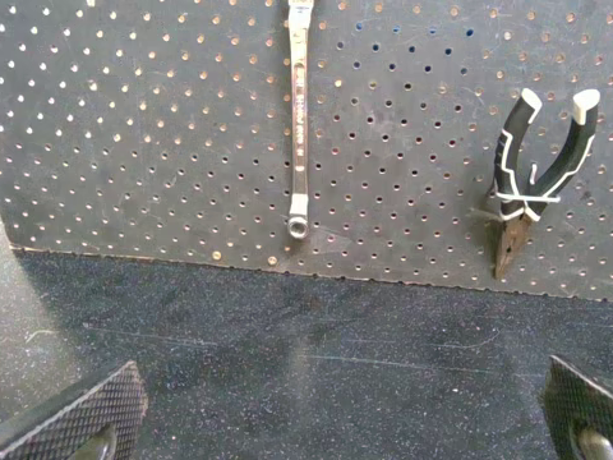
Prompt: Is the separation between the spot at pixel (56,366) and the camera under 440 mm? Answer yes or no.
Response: yes

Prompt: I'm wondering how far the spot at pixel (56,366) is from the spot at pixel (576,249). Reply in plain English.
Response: Approximately 410 mm.

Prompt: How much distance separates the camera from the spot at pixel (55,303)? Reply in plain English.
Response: Somewhere near 354 mm.

